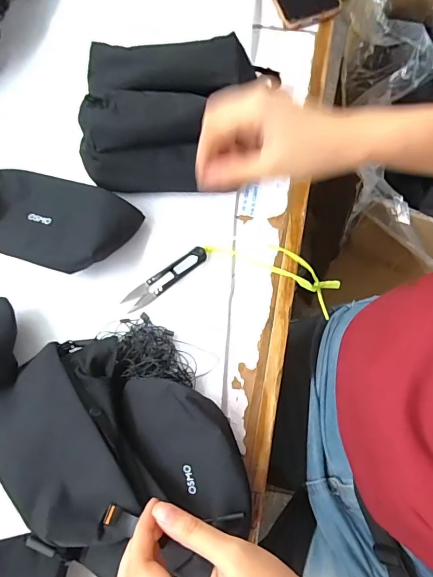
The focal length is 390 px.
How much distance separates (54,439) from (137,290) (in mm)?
167

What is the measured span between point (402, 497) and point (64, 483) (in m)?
0.267

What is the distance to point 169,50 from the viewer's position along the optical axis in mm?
423

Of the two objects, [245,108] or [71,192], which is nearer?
[245,108]

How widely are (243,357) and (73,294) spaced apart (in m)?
0.198

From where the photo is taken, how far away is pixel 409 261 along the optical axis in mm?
769

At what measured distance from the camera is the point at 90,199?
0.424m

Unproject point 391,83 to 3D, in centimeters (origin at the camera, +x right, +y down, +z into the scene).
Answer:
(29.4, -34.0, 67.8)

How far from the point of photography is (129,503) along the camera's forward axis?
0.986ft

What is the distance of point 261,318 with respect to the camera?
40.9 centimetres

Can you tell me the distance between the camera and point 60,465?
0.317 meters

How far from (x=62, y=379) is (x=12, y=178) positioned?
241 mm

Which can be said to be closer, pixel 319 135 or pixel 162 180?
pixel 319 135

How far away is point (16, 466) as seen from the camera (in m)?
0.321

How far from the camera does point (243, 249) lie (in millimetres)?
432

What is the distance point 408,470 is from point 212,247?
27.8 centimetres

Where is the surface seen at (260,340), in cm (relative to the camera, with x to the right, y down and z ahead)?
(4.6, 5.5, 39.9)

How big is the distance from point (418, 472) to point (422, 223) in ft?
1.513

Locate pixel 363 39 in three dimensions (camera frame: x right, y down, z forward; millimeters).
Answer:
(279, -465, 776)

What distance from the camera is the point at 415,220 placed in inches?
24.26

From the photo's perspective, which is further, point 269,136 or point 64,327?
point 64,327
